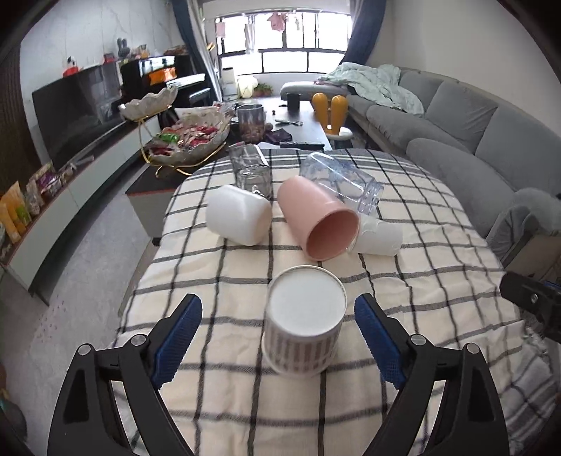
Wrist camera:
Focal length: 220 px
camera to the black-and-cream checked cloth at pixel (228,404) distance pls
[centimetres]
Approximately 15 cm
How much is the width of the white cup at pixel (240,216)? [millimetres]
Approximately 80 mm
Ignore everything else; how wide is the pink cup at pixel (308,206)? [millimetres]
Approximately 64 mm
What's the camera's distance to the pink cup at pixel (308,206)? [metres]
Approximately 0.23 m
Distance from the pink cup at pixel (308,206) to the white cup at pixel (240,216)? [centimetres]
Approximately 8 cm
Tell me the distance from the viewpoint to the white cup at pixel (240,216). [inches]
Approximately 10 in
